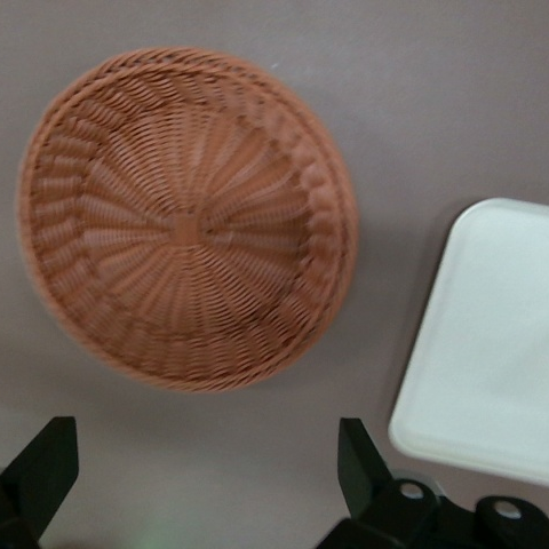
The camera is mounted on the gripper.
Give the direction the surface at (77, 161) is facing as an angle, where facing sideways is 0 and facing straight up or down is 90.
About 32 deg.
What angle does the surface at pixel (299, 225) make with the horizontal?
About 9 deg.
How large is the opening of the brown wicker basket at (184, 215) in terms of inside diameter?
About 27.2 cm.
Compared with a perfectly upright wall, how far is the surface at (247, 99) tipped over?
About 25 deg.
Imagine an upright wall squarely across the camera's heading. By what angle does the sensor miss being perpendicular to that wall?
About 17 deg.
